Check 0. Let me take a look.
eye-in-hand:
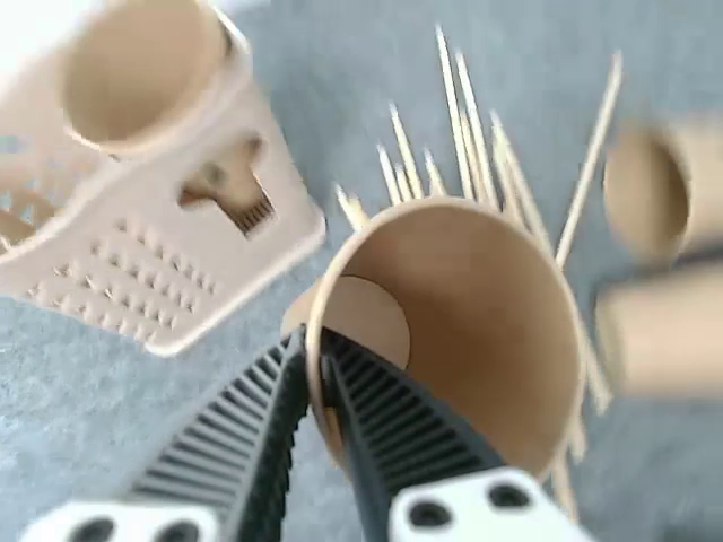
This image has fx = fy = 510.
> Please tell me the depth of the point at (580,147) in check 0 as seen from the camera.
30.8 cm or so.
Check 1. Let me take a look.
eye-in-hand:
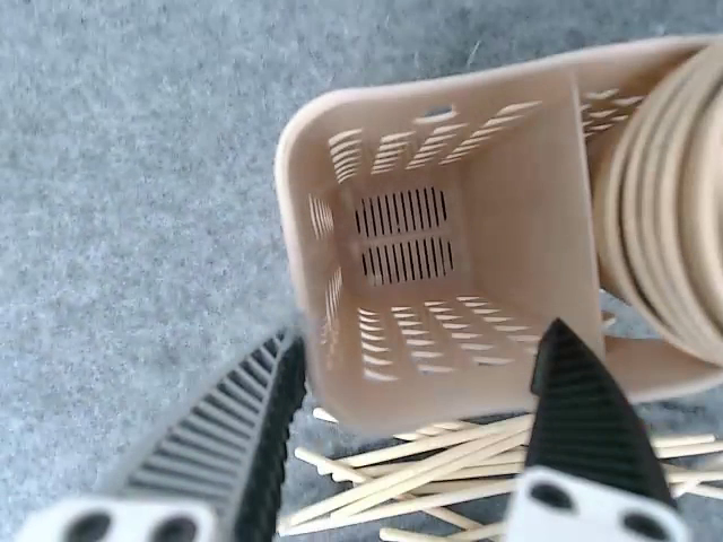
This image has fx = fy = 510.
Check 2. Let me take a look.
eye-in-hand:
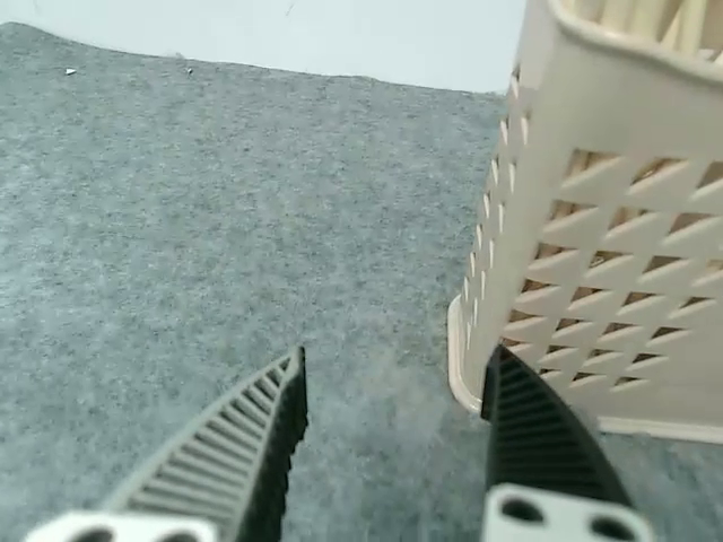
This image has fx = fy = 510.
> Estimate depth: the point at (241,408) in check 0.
Estimated at 9.9 cm.
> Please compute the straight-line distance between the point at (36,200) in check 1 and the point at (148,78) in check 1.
It comes to 8.8 cm.
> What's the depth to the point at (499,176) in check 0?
Its depth is about 31.4 cm.
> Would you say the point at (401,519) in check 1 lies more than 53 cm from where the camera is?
No
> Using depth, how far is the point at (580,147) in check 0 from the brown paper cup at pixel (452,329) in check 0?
Just about 18.2 cm.
